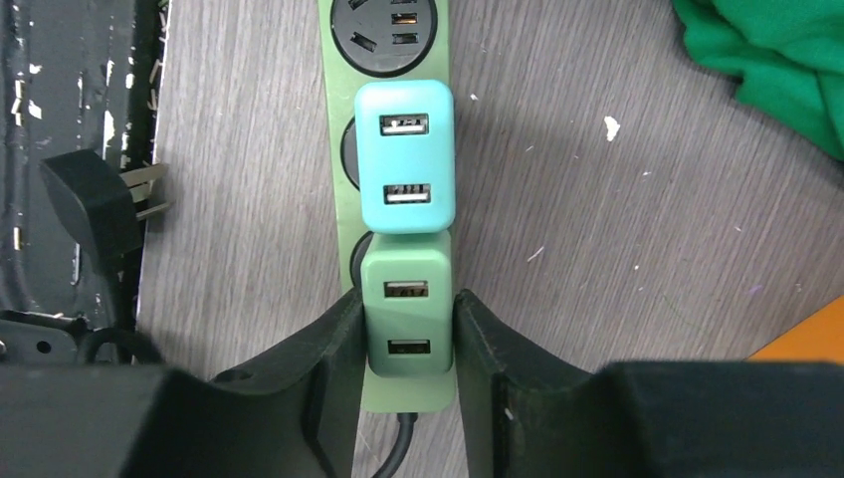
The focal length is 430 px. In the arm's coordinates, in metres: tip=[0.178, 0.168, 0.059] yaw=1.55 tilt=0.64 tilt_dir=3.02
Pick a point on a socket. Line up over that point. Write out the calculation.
Socket: at (382, 29)
Going straight down, the gripper lands at: (408, 296)
Gap right in the image ≈ -0.007 m
Gap up in the image ≈ 0.089 m
Image right, in the arm's axes = (cos(yaw), sin(yaw)) = (cos(1.55), sin(1.55)) = (0.021, 1.000)
Image up, in the arm's axes = (-sin(yaw), cos(yaw)) = (-1.000, 0.021)
Move = gap right × image right + gap up × image up = -0.007 × (0.021, 1.000) + 0.089 × (-1.000, 0.021) = (-0.089, -0.005) m
Goal = tip + move = (0.178, 0.168) + (-0.089, -0.005) = (0.089, 0.163) m
Distance to move = √((-0.089)² + (-0.005)²) = 0.089 m
Lined up already (within 0.02 m)? 0.089 ≥ 0.02, so no
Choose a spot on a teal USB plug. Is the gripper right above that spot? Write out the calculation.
Teal USB plug: at (402, 109)
Going straight down, the gripper lands at: (408, 296)
Gap right in the image ≈ -0.003 m
Gap up in the image ≈ 0.061 m
Image right, in the arm's axes = (cos(yaw), sin(yaw)) = (cos(1.55), sin(1.55)) = (0.021, 1.000)
Image up, in the arm's axes = (-sin(yaw), cos(yaw)) = (-1.000, 0.021)
Move = gap right × image right + gap up × image up = -0.003 × (0.021, 1.000) + 0.061 × (-1.000, 0.021) = (-0.061, -0.002) m
Goal = tip + move = (0.178, 0.168) + (-0.061, -0.002) = (0.117, 0.166) m
Distance to move = √((-0.061)² + (-0.002)²) = 0.061 m
Lined up (within 0.02 m)? 0.061 ≥ 0.02, so no
